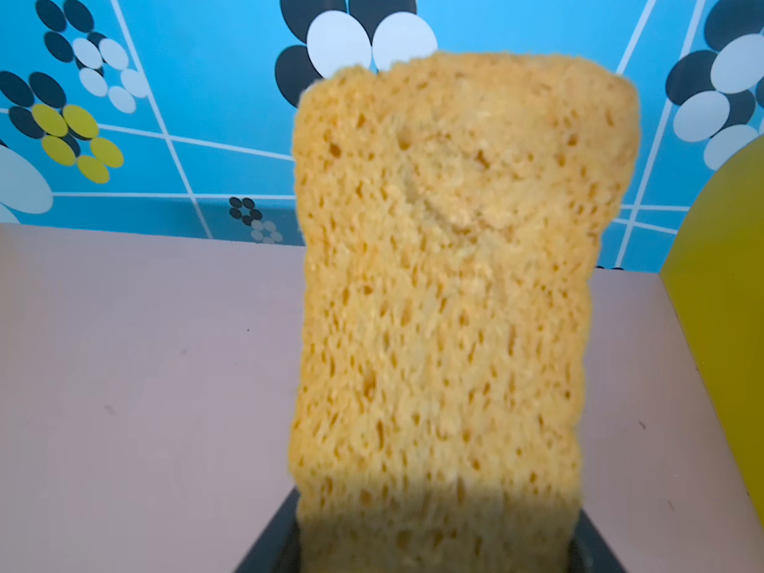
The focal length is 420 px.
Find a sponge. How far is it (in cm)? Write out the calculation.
Pixel: (464, 160)
Endpoints: (303, 349), (583, 353)
Size in pixels = √((583 - 303)² + (353 - 349)²) = 280 px
Real size ≈ 4.8 cm
Distance from the camera = focal length × real size / size in pixels = 420 × 4.8 / 280 = 7.2 cm
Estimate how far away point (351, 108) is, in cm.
7.2
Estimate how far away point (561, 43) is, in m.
0.360
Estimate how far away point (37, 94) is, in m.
0.435
